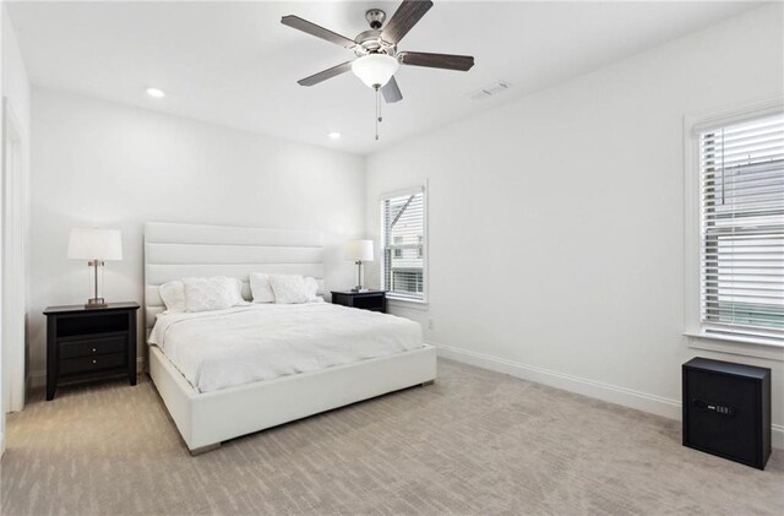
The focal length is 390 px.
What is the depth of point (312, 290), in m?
4.799
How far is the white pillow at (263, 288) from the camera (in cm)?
452.0
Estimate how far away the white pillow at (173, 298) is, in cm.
391.6
